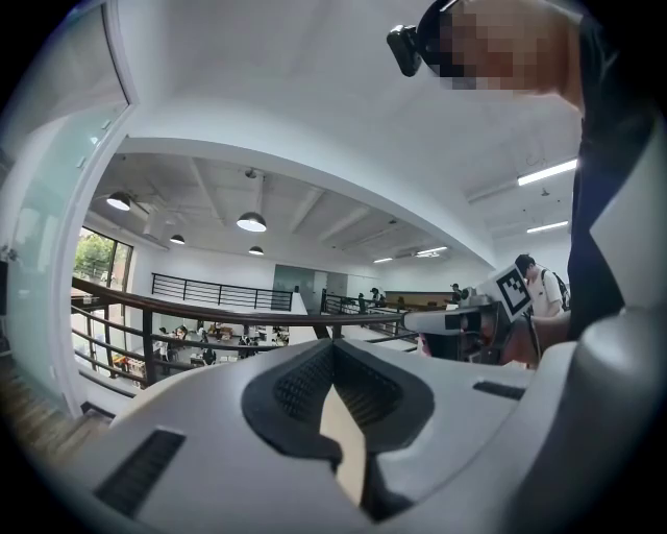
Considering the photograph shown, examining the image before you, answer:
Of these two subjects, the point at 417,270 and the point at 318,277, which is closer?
the point at 417,270

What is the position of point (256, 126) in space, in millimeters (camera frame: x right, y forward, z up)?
(-634, 992, 1164)

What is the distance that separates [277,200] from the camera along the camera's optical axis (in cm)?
443.4

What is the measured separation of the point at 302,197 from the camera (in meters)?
4.260

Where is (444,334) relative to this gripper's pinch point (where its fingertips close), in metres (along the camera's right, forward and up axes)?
(0.132, 0.052, -0.033)

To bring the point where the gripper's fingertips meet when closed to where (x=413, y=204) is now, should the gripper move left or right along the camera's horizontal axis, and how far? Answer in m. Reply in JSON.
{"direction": "right", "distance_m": 0.976}

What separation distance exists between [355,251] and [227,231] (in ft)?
19.195

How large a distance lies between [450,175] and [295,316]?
155.97 inches

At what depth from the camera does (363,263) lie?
7.943 metres

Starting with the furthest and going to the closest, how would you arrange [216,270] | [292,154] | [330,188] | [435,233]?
[216,270], [435,233], [330,188], [292,154]

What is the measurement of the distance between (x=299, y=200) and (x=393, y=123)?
126.66 inches

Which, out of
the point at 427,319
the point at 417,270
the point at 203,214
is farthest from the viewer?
the point at 417,270

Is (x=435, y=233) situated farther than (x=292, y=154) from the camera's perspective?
Yes

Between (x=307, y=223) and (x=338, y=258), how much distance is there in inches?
97.71

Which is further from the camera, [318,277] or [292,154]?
[318,277]

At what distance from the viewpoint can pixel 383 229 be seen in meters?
5.373

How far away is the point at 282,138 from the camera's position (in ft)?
3.561

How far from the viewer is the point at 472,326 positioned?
160mm

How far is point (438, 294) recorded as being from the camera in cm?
554.1

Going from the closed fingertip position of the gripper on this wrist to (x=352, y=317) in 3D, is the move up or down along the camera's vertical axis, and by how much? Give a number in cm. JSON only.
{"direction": "down", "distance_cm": 37.8}

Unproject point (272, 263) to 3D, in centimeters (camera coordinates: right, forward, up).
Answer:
(-260.7, 660.1, 5.8)

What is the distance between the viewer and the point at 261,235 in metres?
6.164

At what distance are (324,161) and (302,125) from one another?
19.21 inches

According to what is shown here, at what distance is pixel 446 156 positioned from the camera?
7.205 feet

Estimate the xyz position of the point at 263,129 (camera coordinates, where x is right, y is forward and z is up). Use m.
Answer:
(-0.580, 1.014, 1.134)

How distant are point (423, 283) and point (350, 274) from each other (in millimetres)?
3367

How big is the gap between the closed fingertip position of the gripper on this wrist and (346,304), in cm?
621.7
